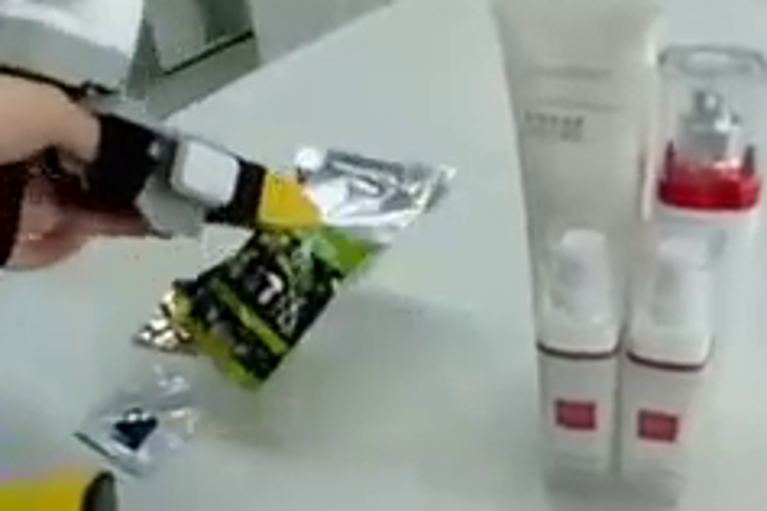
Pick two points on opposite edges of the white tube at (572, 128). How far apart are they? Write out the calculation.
True size ≈ 4.8 cm
Endpoints: (518, 136), (649, 117)
Size in the image = √((649 - 518)² + (136 - 117)²) = 132 px
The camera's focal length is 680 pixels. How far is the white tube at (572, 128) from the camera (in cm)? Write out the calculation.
Distance from the camera = focal length × true size / size in the image = 680 × 4.8 / 132 = 24.7 cm
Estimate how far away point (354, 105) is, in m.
0.696
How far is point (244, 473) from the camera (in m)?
0.278
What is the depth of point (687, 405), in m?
0.210
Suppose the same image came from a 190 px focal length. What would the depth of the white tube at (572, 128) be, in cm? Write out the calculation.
Distance from the camera = focal length × true size / size in the image = 190 × 4.8 / 132 = 6.9 cm
